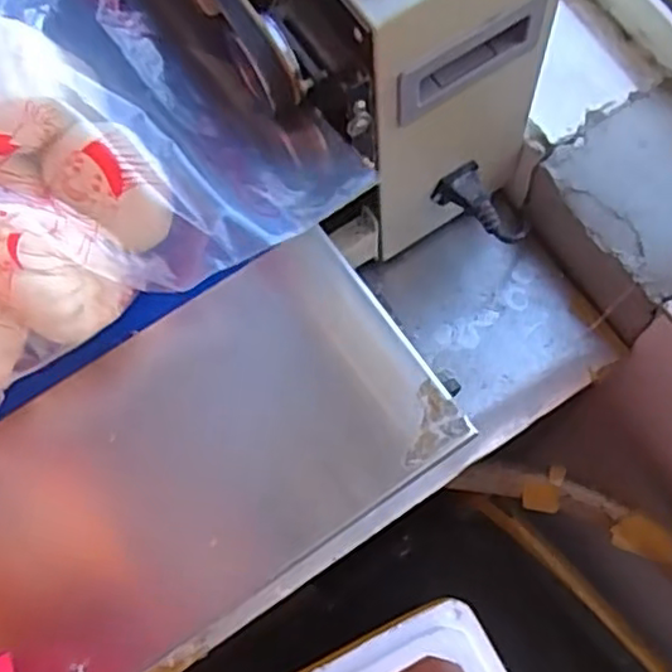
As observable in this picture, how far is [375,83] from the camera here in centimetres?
41.9

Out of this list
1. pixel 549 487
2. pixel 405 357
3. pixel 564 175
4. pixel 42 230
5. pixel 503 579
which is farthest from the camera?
pixel 503 579

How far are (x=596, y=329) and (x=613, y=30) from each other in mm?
237

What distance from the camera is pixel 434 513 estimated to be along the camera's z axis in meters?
0.897

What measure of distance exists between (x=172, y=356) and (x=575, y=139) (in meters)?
0.339

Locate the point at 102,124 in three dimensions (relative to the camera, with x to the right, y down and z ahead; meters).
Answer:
(-0.118, -0.107, 0.411)

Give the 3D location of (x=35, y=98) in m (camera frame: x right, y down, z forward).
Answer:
(-0.146, -0.115, 0.398)

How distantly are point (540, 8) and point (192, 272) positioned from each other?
0.801ft

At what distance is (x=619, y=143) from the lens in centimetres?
57.4

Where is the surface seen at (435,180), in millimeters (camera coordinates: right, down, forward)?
(73, -109, 550)

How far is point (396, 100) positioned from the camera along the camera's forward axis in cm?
43.9

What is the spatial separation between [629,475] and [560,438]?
79mm

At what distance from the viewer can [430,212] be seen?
584 millimetres

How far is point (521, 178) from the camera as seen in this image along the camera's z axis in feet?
1.987

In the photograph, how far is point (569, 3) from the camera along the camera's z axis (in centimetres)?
62.3

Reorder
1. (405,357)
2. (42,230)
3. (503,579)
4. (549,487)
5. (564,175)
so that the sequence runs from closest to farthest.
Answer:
1. (42,230)
2. (405,357)
3. (564,175)
4. (549,487)
5. (503,579)

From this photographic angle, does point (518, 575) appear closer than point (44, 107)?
No

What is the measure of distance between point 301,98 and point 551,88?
9.56 inches

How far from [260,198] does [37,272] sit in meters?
0.120

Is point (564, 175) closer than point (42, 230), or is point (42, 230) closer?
point (42, 230)

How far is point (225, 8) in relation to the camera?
422mm

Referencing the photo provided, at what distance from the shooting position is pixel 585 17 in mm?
620
